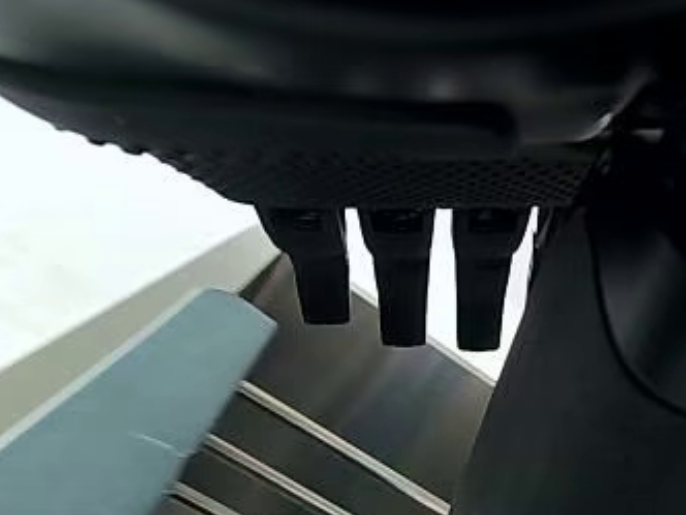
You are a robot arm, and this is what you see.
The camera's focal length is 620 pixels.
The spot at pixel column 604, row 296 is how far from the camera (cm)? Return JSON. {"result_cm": 5.6}
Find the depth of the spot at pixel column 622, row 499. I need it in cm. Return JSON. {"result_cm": 5.7}
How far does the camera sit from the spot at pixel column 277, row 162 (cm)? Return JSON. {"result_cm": 8.0}
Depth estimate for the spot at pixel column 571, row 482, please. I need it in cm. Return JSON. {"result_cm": 6.0}
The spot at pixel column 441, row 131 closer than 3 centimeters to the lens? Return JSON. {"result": false}
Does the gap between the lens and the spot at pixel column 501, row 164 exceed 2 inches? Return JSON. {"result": true}
